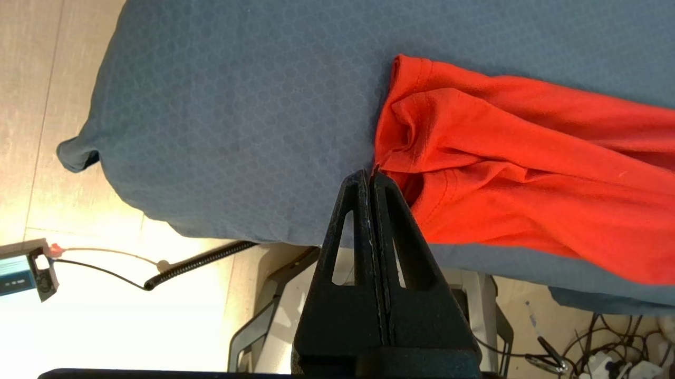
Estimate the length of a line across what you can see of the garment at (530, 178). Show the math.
True size ~ 12.8 cm
Endpoints: (517, 247), (549, 84)
Apparent size = sqrt((549 - 517)**2 + (247 - 84)**2) = 166 px
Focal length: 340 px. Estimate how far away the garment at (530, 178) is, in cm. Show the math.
Depth = focal length * true size / apparent size = 340 * 12.8 / 166 = 26.2 cm
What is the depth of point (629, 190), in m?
0.271
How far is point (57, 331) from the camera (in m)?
0.696
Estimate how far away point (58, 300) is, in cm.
69.1
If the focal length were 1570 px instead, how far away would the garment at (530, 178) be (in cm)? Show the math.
Depth = focal length * true size / apparent size = 1570 * 12.8 / 166 = 121.1 cm
